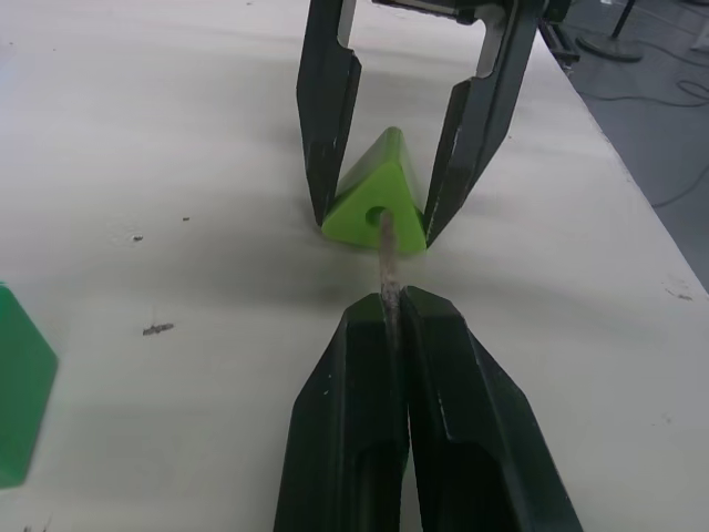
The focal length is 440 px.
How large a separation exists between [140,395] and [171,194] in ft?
0.242

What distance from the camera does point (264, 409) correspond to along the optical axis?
0.098 metres

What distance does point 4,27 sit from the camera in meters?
0.221

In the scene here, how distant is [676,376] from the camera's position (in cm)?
11.6

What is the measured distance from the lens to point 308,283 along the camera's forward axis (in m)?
0.125

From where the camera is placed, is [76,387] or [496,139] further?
[496,139]

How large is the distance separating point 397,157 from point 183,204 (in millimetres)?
73

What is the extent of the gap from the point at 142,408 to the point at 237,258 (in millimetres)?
49

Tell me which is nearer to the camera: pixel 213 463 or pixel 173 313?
pixel 213 463

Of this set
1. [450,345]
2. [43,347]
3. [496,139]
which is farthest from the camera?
[496,139]

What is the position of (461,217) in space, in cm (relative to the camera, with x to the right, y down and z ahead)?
(3.7, -1.7, 15.4)

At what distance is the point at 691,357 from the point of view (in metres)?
0.122

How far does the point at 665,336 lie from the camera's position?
126 millimetres

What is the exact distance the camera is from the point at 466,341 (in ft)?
0.246

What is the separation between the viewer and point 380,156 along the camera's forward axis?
0.126 m

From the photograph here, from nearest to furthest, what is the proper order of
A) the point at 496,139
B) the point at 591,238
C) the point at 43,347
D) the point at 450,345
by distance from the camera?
1. the point at 450,345
2. the point at 43,347
3. the point at 496,139
4. the point at 591,238

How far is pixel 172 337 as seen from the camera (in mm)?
109

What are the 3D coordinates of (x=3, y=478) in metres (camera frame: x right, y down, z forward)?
(-0.066, 0.040, 0.080)

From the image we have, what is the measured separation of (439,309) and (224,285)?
0.065 metres

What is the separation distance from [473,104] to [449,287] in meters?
0.052

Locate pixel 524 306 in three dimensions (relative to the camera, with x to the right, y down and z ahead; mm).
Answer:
(49, 12, 128)

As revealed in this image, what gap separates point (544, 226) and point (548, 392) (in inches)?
2.70

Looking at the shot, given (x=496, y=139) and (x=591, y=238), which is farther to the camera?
(x=591, y=238)
